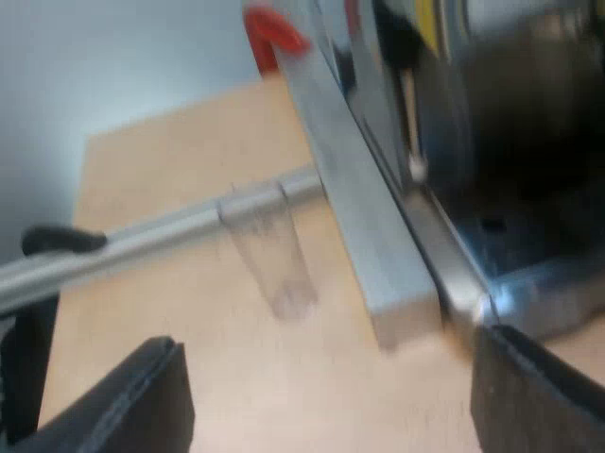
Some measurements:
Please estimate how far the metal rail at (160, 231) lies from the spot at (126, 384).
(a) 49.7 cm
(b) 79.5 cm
a
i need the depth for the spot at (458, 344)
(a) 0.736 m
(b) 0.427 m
b
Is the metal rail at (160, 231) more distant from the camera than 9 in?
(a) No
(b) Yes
b
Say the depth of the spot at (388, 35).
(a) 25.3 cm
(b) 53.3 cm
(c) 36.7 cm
c
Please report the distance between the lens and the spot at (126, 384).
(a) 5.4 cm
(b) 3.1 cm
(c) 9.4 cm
c
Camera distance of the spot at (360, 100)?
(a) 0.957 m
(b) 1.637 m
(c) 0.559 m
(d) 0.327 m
c
